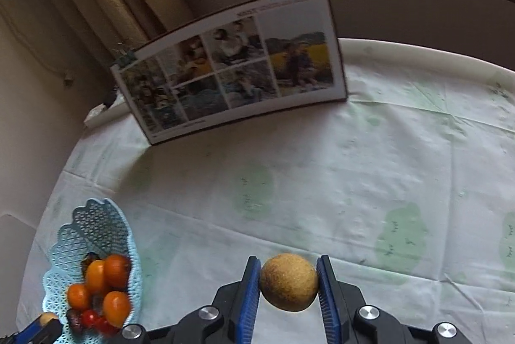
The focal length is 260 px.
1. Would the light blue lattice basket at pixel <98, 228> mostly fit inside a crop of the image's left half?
yes
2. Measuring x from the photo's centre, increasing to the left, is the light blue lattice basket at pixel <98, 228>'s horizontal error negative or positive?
positive
